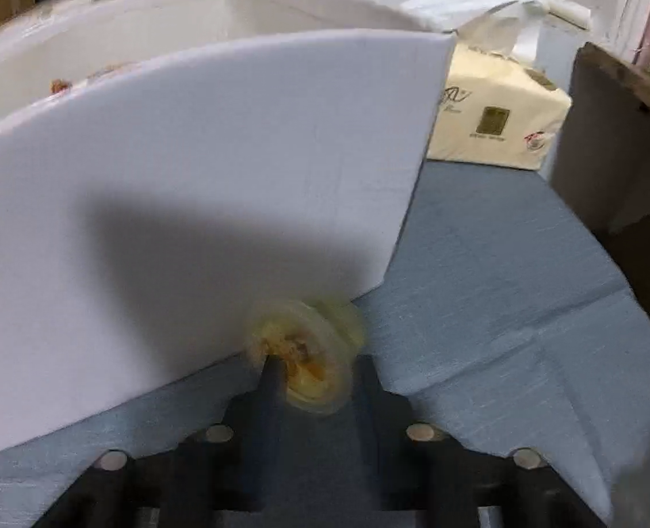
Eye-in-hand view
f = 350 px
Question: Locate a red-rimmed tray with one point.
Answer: no red-rimmed tray in this image

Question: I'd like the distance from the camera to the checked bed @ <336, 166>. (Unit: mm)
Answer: not in frame

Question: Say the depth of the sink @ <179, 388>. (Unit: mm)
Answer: not in the image

Question: Find a white box. Give the pixel, then the depth in mm.
Answer: <153, 222>, 72 mm

